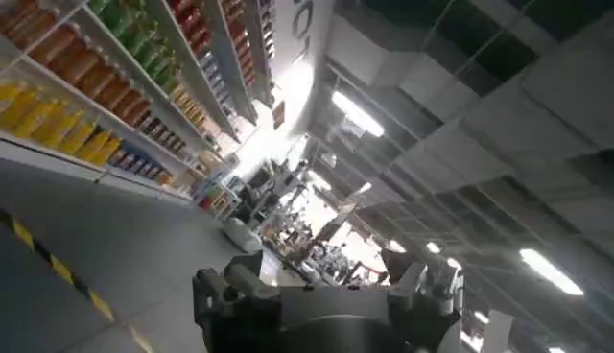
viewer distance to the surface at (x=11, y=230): 0.927 m.
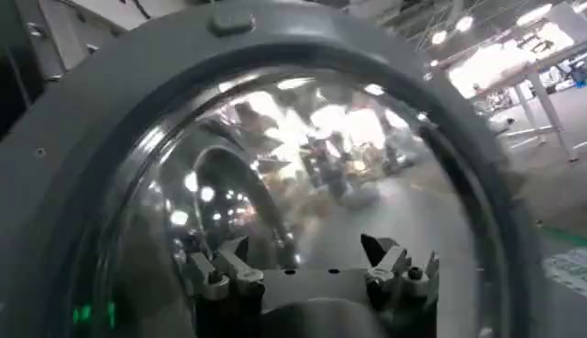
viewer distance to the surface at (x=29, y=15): 0.375 m.
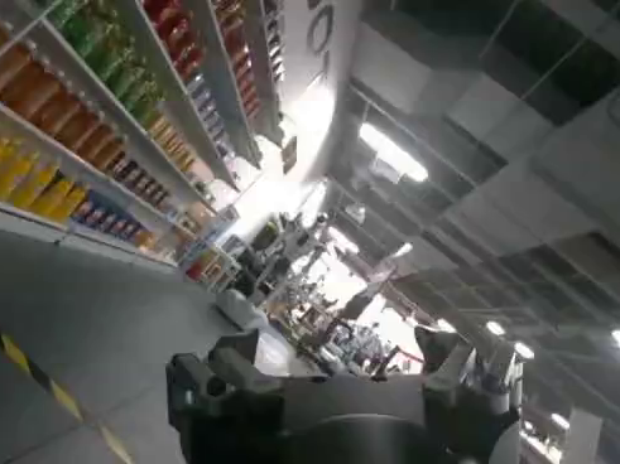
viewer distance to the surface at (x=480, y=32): 4.202 m.
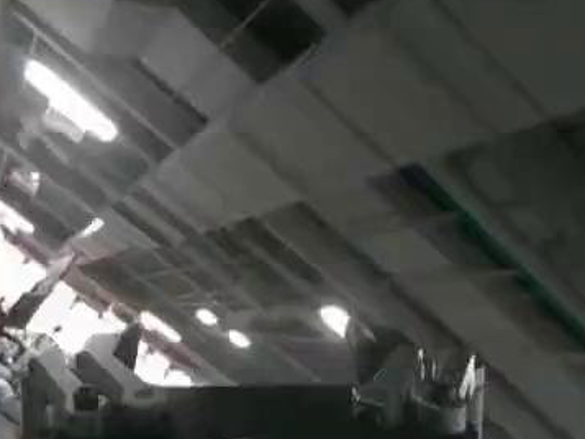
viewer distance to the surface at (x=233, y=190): 5.742 m.
